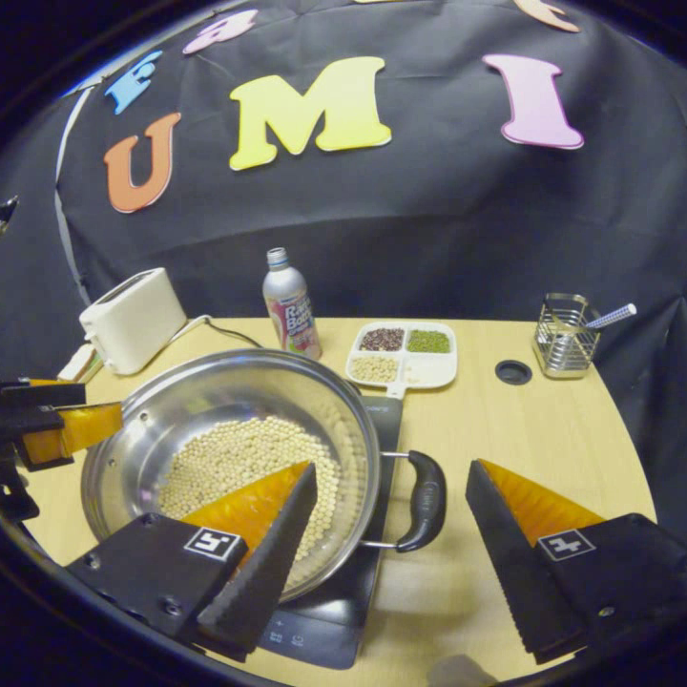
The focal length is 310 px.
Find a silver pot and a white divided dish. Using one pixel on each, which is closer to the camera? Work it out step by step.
Silver pot: pixel (237, 385), depth ~ 28.3 cm
White divided dish: pixel (423, 368), depth ~ 41.9 cm
Depths: 28.3 < 41.9
Closer: silver pot
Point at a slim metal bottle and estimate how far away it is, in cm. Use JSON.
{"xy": [287, 301], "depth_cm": 39.9}
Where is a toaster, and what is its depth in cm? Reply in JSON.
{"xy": [135, 318], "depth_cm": 44.9}
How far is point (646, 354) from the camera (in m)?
0.589
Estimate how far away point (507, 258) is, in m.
0.554
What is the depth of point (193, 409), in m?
0.273
